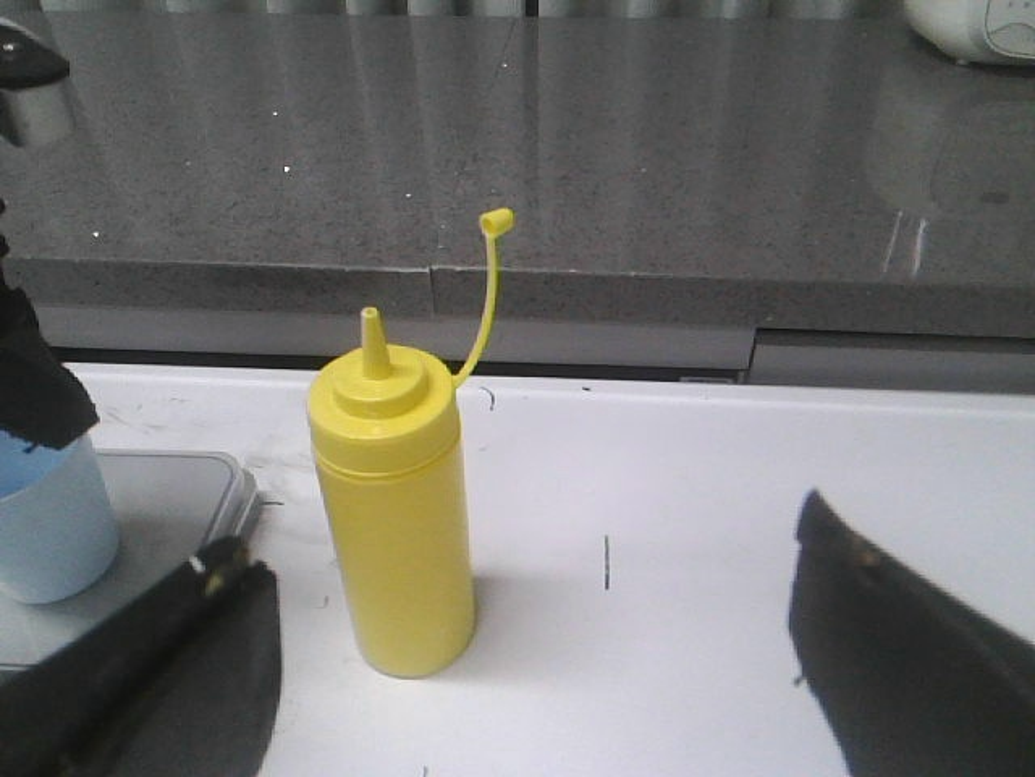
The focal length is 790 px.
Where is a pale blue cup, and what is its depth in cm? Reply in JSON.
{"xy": [59, 530], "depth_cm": 35.5}
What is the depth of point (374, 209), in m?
0.598
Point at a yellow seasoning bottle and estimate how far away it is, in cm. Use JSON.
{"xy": [382, 400], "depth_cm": 30.3}
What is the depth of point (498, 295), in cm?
53.8
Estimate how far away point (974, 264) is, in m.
0.521
